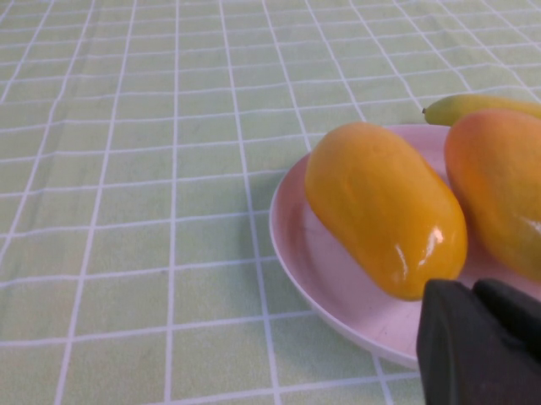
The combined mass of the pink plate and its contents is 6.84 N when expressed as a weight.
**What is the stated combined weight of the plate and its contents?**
The stated combined weight is 6.84 N.

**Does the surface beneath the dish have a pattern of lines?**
Yes, it does.

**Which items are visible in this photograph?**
A pink plate, two orange-yellow fruits resembling mangoes, part of a slender yellow-green object, a green checked surface and part of a dark gripper are visible.

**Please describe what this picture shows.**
The picture shows a pink plate holding orange-yellow, mango-like fruits on a pale green surface with a grid of white lines, with part of a dark gripper at the lower right.

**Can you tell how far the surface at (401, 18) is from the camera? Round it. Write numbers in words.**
fifty-three centimetres

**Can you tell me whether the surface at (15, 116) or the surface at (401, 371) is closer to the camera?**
the surface at (401, 371)

